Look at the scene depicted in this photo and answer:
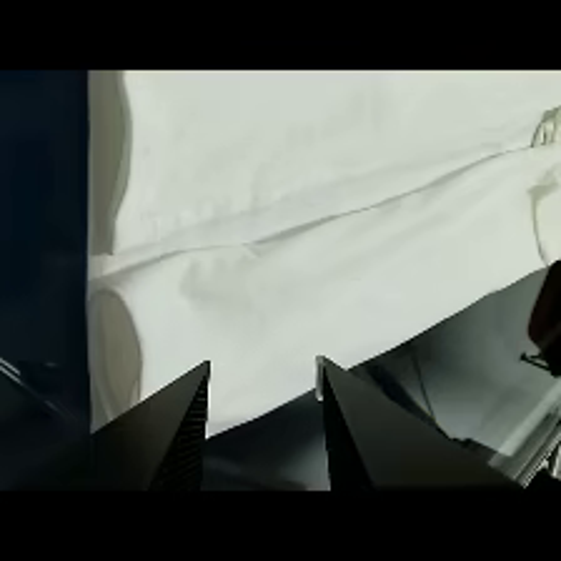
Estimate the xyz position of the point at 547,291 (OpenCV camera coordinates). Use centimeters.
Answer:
(32.9, 0.2, 69.3)

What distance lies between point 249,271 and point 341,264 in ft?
0.253

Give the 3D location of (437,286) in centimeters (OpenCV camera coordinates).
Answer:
(12.7, -0.3, 43.7)

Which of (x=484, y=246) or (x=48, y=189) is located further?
(x=484, y=246)

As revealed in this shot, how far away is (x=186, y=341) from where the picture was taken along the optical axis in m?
0.256

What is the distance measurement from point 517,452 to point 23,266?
0.780 metres

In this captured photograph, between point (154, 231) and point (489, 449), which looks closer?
point (154, 231)

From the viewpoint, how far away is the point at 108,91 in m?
0.197

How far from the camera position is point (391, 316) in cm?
39.6

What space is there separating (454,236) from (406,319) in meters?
0.074

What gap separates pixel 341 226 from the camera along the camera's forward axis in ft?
1.060

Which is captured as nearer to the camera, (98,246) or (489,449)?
(98,246)

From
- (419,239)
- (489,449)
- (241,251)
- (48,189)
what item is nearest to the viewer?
(48,189)

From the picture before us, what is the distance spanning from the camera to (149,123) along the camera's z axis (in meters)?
0.212

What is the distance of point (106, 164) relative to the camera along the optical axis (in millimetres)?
204

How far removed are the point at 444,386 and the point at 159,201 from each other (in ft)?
1.288

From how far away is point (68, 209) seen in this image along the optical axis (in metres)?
0.198

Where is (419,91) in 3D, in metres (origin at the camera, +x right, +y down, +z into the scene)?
(0.090, -0.114, 0.344)

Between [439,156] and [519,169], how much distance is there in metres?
0.143

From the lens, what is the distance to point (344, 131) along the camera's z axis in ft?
0.986

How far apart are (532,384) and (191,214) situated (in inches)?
26.90

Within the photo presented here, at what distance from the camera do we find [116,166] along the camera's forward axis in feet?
0.678

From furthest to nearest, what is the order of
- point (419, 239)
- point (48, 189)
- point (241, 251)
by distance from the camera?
point (419, 239)
point (241, 251)
point (48, 189)
